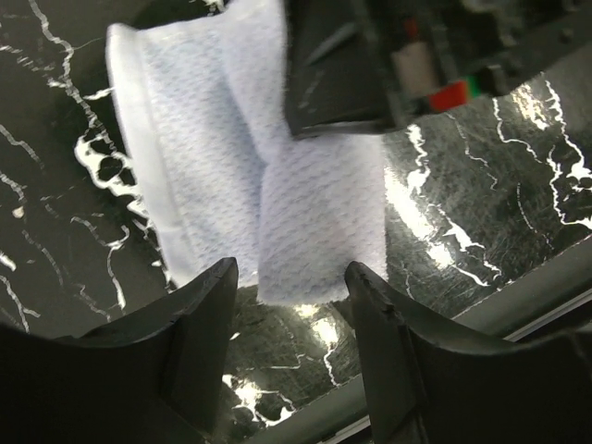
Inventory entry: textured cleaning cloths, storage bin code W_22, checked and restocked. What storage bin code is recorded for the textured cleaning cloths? The recorded storage bin code is W_22.
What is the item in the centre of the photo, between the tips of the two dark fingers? It is a folded piece of white cloth.
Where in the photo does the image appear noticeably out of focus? The dark device at the upper right appears noticeably blurred.
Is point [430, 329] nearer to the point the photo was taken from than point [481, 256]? Yep
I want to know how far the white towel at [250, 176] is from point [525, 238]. Roughly 147 millimeters.
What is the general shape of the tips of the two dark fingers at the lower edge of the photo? The tips of the fingers are narrow and tapered.
